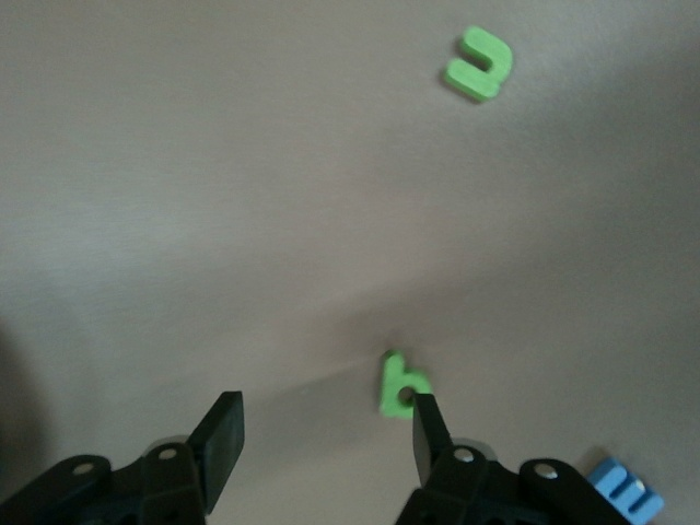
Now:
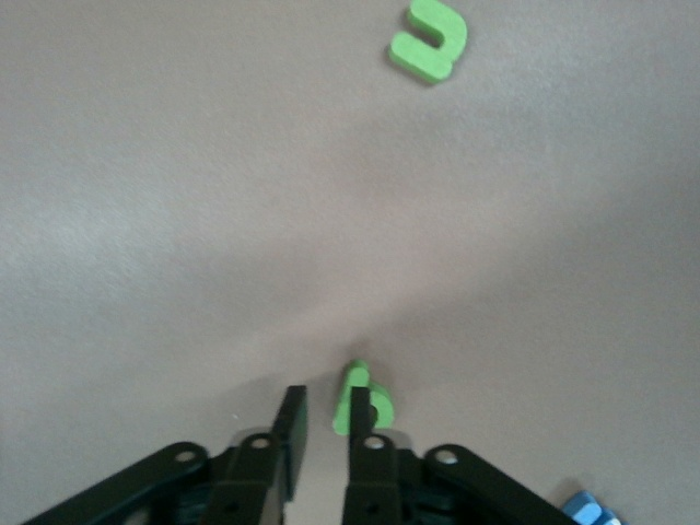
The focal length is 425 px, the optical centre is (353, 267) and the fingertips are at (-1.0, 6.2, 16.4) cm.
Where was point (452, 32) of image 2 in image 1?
[499, 58]
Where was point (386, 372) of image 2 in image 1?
[423, 356]
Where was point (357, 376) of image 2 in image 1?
[394, 363]
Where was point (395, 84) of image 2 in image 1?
[449, 102]
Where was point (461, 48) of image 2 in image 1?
[506, 71]
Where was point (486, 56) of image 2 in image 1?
[527, 77]
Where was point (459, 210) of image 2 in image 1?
[501, 209]
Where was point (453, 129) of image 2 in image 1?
[497, 140]
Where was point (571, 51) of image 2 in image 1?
[600, 72]
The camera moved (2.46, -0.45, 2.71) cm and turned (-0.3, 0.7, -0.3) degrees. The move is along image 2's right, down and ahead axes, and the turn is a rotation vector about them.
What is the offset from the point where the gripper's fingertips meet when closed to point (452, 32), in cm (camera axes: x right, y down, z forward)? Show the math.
Same point in image 1: (499, 58)
Lens distortion: small
Without the rotation = (499, 58) rotated by (0.3, -0.7, 0.3) degrees = (495, 57)
Disparity in x = 495 - 452 = 43 px
Pixels from centre = 495 - 353 = 142 px
Depth = (focal length · move right - pixels from centre · move ahead) / disparity = (425 · 2.46 - 142 · 2.71) / 43 = (1045.5 - 384.82) / 43 = 660.68 / 43 = 15.4 cm
Right of the camera = (x - centre x) · depth / focal length = (452 - 353) · 15.4 / 425 = 3.6 cm
Down from the camera = (y - centre y) · depth / focal length = (32 - 267) · 15.4 / 425 = -8.5 cm
Offset = (right, down, depth) - fingertips = (3.6, -8.5, 15.4) - (-1.0, 6.2, 16.4) = (4.6, -14.7, -1.0) cm
Between the fingers? no
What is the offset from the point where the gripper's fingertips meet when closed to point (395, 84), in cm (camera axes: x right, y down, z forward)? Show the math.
Same point in image 1: (449, 102)
Lens distortion: small
Without the rotation = (449, 102) rotated by (0.3, -0.7, 0.3) degrees = (445, 100)
Disparity in x = 445 - 395 = 50 px
Pixels from centre = 445 - 353 = 92 px
Depth = (focal length · move right - pixels from centre · move ahead) / disparity = (425 · 2.46 - 92 · 2.71) / 50 = (1045.5 - 249.32) / 50 = 796.18 / 50 = 15.9 cm
Right of the camera = (x - centre x) · depth / focal length = (395 - 353) · 15.9 / 425 = 1.6 cm
Down from the camera = (y - centre y) · depth / focal length = (84 - 267) · 15.9 / 425 = -6.8 cm
Offset = (right, down, depth) - fingertips = (1.6, -6.8, 15.9) - (-1.0, 6.2, 16.4) = (2.6, -13.0, -0.5) cm
Between the fingers? no
